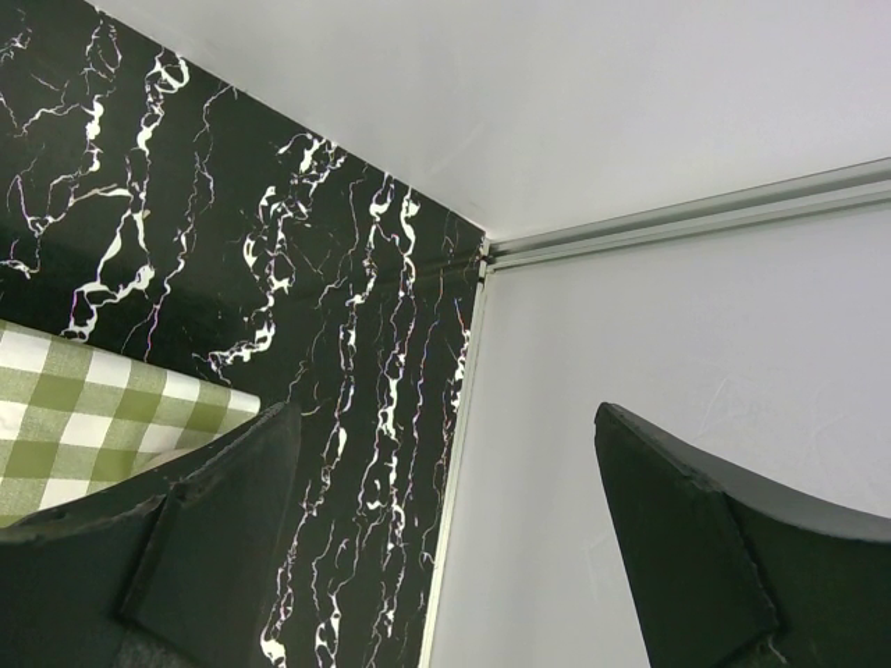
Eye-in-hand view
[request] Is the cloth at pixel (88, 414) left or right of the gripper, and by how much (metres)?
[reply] Left 0.249 metres
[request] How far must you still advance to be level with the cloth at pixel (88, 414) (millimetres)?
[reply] 122 millimetres
